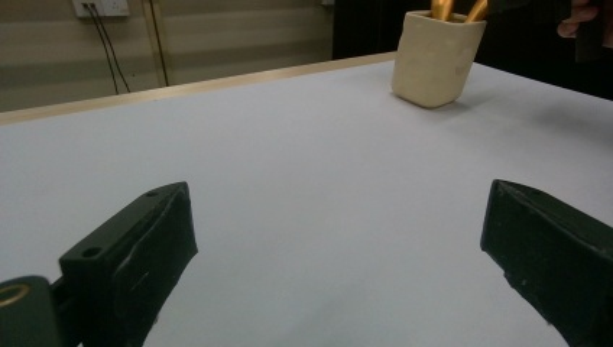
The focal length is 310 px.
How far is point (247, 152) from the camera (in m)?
0.310
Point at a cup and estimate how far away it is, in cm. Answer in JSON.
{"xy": [440, 44], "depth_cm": 37.6}
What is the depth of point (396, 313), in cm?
18.1
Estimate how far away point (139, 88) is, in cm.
137.7
